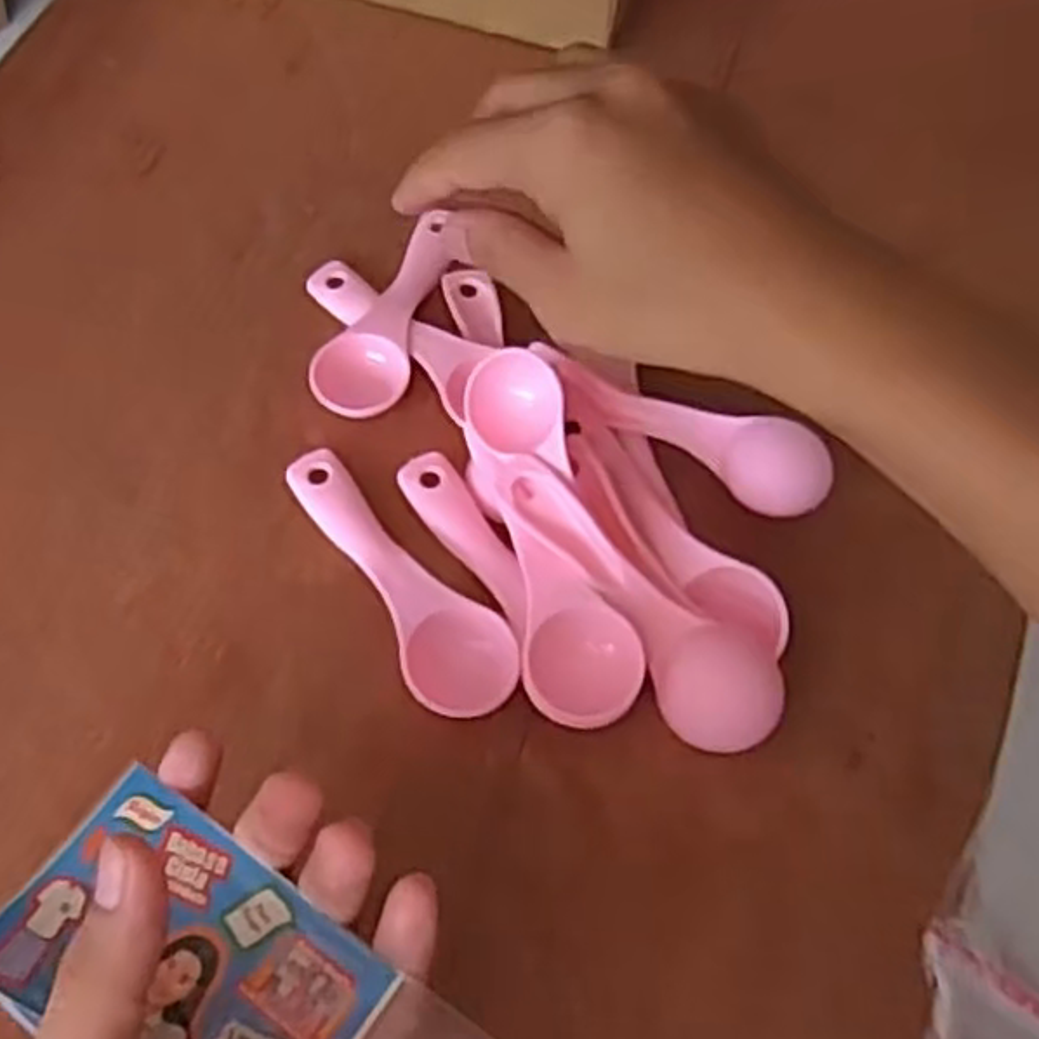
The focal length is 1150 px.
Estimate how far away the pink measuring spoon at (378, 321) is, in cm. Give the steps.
Edges: (441, 209), (339, 416)
Real size parallel to the image plane ≈ 9.3 cm
Size in the image = sqrt((441 - 339)^2 + (416 - 209)^2) = 231 px
Depth = focal length * real size / size in the image = 1150 * 9.3 / 231 = 46.3 cm
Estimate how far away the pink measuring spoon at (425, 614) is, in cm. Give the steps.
Edges: (326, 448), (484, 715)
Real size parallel to the image plane ≈ 10.5 cm
Size in the image = sqrt((484 - 326)^2 + (715 - 448)^2) = 310 px
Depth = focal length * real size / size in the image = 1150 * 10.5 / 310 = 39.0 cm
